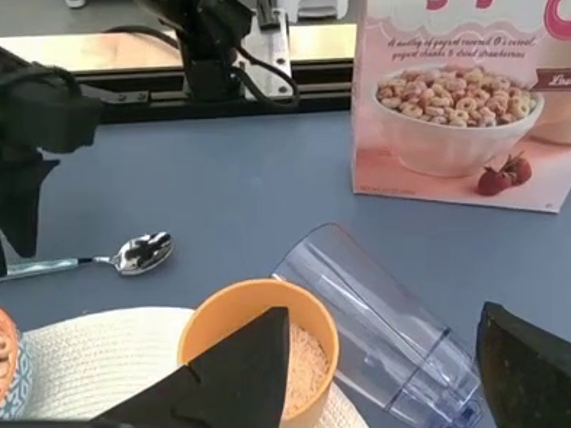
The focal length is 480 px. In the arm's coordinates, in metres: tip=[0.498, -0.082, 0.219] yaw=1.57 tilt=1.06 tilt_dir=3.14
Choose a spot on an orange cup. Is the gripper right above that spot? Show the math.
Orange cup: at (307, 364)
Going straight down, the gripper lands: below the image
Offset right in the image ~ -0.026 m
Offset up in the image ~ 0.061 m
Image right, in the arm's axes = (cos(yaw), sin(yaw)) = (cos(1.57), sin(1.57)) = (0.001, 1.000)
Image up, in the arm's axes = (-sin(yaw), cos(yaw)) = (-1.000, 0.001)
Move = offset right * image right + offset up * image up = -0.026 * (0.001, 1.000) + 0.061 * (-1.000, 0.001) = (-0.061, -0.026) m
New position = tip + move = (0.498, -0.082) + (-0.061, -0.026) = (0.437, -0.108) m
Length of the move = sqrt((-0.061)**2 + (-0.026)**2) = 0.066 m
Lined up (within 0.02 m)? 0.066 >= 0.02, so no
